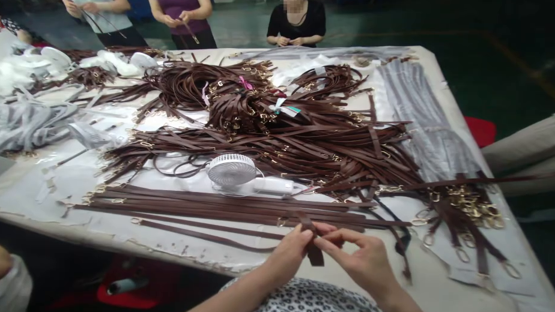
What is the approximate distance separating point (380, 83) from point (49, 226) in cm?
188.3

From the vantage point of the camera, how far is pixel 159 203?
0.701 m

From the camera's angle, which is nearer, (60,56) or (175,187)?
(175,187)

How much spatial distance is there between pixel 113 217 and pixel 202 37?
206.6 centimetres

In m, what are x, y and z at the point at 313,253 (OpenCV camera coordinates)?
(0.057, 0.216, 0.310)

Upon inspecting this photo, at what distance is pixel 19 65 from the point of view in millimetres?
1559

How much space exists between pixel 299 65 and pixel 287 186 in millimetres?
1198

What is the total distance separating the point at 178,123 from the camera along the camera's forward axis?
1.030 meters

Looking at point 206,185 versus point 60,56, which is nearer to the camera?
point 206,185

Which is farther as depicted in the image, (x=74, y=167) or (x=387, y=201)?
(x=74, y=167)

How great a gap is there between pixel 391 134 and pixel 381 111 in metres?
0.239

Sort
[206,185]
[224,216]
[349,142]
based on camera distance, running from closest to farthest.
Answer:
1. [224,216]
2. [206,185]
3. [349,142]

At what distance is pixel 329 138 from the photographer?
85.2 cm

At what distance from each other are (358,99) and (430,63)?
74.1cm

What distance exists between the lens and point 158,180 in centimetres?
76.3

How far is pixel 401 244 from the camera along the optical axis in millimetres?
614

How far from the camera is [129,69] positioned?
148.5 centimetres

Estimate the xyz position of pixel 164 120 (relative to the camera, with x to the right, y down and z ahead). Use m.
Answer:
(-0.665, -0.274, 1.056)

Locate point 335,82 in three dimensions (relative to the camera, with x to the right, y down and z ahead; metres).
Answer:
(0.314, -0.550, 1.153)

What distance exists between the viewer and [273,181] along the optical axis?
28.82 inches

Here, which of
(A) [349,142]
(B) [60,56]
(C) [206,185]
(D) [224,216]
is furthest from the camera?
(B) [60,56]

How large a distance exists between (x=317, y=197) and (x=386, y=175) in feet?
0.933

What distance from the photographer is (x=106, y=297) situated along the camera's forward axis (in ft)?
2.290
